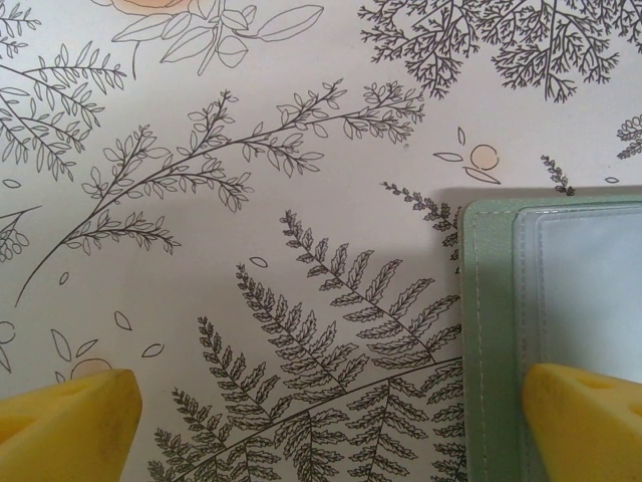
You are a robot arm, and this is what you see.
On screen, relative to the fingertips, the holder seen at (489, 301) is higher.
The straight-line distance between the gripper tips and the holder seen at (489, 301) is 45 mm.
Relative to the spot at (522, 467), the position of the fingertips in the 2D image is higher.
